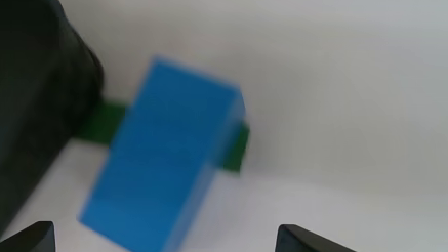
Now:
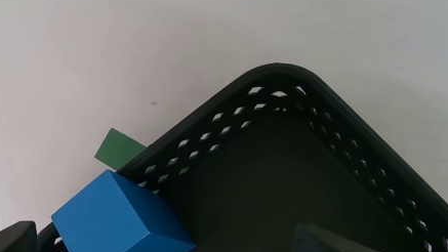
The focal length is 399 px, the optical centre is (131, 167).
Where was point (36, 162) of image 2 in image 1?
out of view
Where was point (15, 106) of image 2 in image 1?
out of view
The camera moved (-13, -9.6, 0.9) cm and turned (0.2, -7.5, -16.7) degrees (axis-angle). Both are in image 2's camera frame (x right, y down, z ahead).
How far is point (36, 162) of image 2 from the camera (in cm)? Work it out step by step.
Match in image 1: out of view, so can't triangulate
Depth by eye ~ 31.8 cm
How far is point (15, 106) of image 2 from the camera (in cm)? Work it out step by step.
Match in image 1: out of view, so can't triangulate
Depth by eye ~ 34.0 cm
